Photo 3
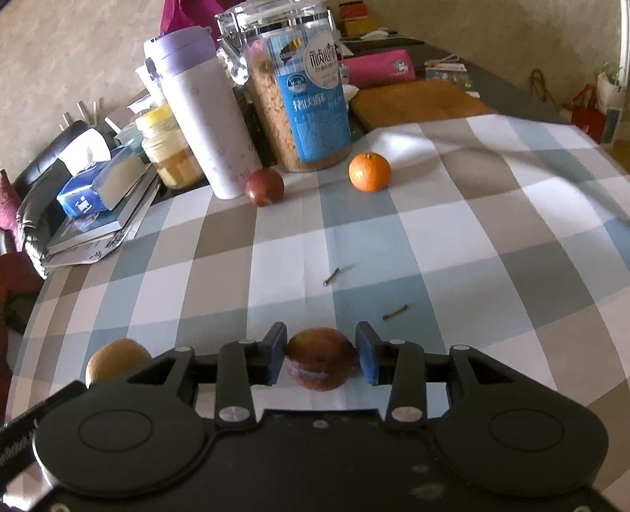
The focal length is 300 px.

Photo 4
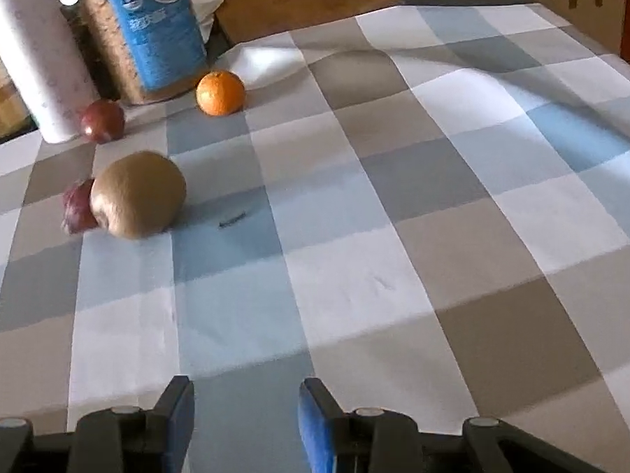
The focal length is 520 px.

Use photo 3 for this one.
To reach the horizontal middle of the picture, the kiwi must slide right.
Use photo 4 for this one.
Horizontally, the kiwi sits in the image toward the left.
